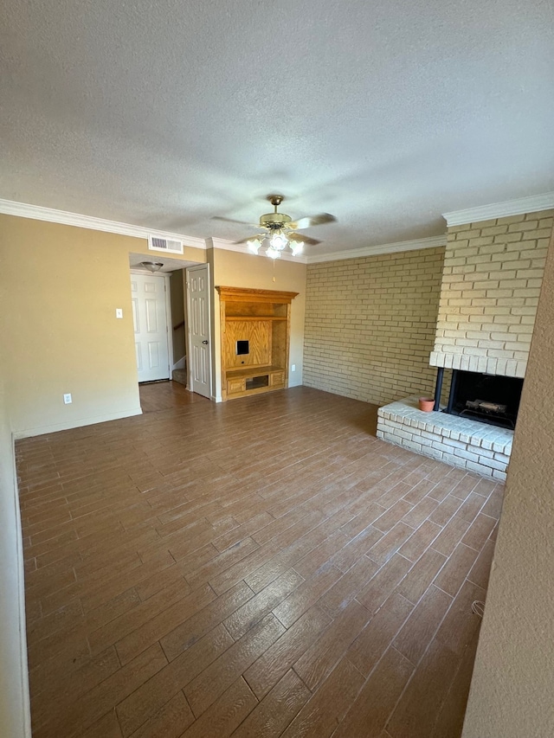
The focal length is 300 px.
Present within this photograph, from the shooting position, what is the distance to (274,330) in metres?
5.85

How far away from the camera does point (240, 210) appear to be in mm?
3078

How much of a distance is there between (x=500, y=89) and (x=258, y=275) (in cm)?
388

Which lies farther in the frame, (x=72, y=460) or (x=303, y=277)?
(x=303, y=277)

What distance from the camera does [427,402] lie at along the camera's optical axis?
3445 mm

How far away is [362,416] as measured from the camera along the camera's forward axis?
14.2 ft

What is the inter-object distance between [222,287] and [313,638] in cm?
412

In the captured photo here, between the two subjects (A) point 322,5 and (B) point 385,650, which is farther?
(B) point 385,650

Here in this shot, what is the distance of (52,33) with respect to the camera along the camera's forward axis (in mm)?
1147

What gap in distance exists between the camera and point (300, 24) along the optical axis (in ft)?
3.62

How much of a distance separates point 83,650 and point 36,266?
348 cm

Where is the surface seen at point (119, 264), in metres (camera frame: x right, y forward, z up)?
(-2.00, 3.78, 1.33)

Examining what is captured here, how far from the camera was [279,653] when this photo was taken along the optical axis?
134cm

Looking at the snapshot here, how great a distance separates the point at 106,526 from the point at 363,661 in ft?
5.74

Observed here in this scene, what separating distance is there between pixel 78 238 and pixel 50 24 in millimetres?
2739

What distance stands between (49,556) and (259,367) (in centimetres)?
429

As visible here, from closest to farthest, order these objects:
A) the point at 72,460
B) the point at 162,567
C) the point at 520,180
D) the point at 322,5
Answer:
the point at 322,5 < the point at 162,567 < the point at 520,180 < the point at 72,460

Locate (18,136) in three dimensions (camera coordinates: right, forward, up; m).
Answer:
(-1.56, 1.79, 1.40)

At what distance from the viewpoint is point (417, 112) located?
154 cm

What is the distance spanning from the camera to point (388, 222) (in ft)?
11.1

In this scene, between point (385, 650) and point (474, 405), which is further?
point (474, 405)

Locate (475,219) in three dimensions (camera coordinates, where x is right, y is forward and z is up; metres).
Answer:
(1.94, 2.92, 1.47)

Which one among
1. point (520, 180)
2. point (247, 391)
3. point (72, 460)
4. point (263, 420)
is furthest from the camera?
point (247, 391)
